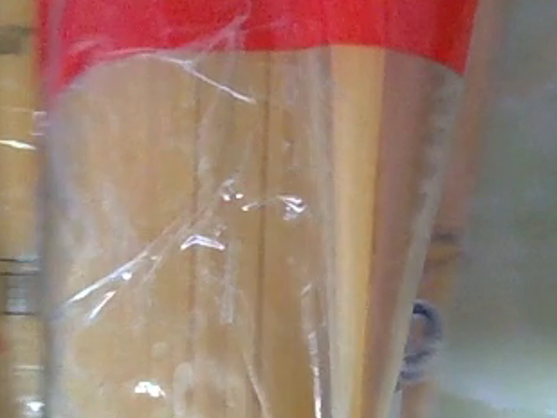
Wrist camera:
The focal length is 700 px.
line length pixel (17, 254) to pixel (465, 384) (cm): 10.4
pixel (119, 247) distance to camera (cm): 14.3
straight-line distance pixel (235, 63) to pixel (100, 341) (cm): 6.1
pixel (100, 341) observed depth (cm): 14.3
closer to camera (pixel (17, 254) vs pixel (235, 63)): pixel (235, 63)
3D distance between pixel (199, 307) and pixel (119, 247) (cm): 2.1
